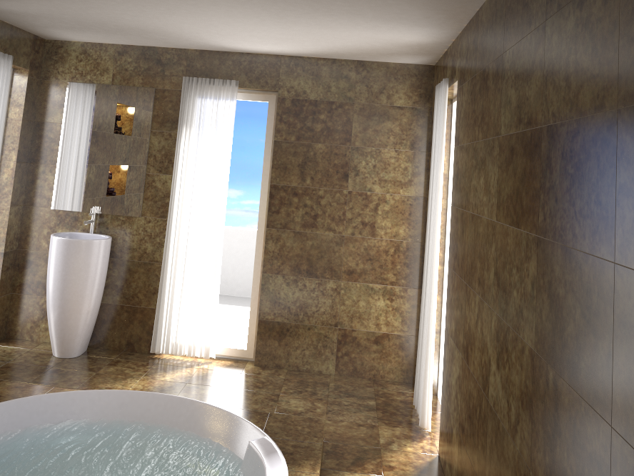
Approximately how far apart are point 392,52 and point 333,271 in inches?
70.9

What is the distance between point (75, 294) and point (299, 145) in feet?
6.72

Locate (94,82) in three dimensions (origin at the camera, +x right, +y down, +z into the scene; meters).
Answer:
(-1.90, -1.29, 5.07)

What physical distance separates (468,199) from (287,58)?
2.35m

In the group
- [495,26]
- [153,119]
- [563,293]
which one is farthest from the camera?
[153,119]

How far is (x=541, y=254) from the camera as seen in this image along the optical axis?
2.04 m

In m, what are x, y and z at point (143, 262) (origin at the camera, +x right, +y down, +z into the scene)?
(-1.42, 0.19, 5.20)

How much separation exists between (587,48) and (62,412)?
335 centimetres

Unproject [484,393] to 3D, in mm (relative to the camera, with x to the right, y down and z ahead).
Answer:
(696, 625, 2818)

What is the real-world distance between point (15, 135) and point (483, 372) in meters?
4.05

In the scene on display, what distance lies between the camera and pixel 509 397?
241cm

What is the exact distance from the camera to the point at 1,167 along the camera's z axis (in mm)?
4986

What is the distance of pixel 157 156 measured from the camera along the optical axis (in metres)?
5.11

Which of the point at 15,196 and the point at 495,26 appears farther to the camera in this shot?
the point at 15,196

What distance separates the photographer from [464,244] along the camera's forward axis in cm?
336

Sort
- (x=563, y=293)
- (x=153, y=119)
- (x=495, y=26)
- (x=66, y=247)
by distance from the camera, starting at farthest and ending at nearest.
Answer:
(x=153, y=119)
(x=66, y=247)
(x=495, y=26)
(x=563, y=293)

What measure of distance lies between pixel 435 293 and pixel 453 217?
0.64 metres

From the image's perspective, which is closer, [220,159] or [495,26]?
[495,26]

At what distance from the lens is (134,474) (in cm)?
324

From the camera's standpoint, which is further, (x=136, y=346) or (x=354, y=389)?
(x=136, y=346)

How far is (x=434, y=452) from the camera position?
401 cm

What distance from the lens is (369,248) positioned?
5.09 meters

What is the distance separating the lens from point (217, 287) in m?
5.19
